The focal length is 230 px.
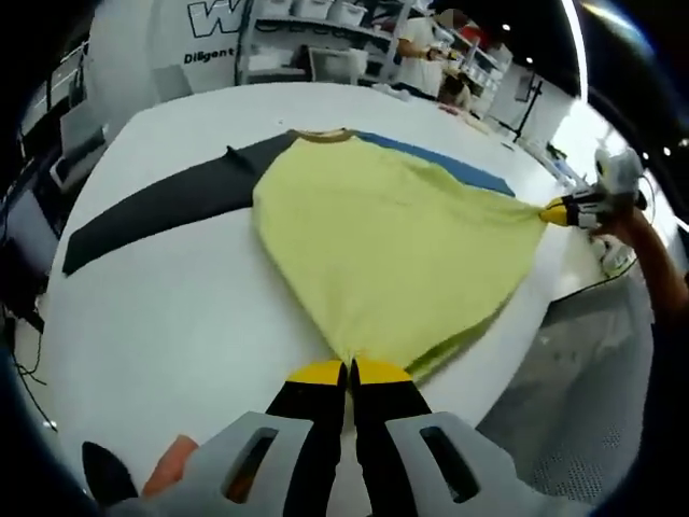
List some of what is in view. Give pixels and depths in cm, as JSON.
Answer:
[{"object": "white worktop", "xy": [182, 312], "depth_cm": 15.1}, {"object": "blue sleeve", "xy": [452, 162], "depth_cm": 46.7}, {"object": "yellow shirt", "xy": [388, 242], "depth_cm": 23.2}]

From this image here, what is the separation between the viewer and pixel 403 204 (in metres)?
0.28

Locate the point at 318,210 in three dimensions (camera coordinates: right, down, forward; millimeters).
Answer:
(-34, -51, 240)

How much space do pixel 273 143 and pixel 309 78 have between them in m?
1.87

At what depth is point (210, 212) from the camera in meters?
0.22

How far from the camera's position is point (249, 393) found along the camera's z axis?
0.13 m

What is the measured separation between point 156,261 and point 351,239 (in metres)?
0.20

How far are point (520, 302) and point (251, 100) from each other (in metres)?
0.79

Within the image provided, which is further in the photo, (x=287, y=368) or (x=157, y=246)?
(x=157, y=246)

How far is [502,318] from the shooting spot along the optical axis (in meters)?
0.22

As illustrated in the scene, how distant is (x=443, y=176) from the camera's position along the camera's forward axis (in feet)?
1.09

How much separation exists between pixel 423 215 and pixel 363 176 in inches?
3.98

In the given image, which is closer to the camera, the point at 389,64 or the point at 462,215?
the point at 462,215

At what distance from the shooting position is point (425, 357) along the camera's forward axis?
0.17 m

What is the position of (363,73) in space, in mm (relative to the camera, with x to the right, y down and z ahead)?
(134, -1894, 1780)

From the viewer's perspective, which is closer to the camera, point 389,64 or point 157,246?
point 157,246

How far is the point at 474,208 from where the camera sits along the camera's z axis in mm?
313

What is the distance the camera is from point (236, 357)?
0.14 m
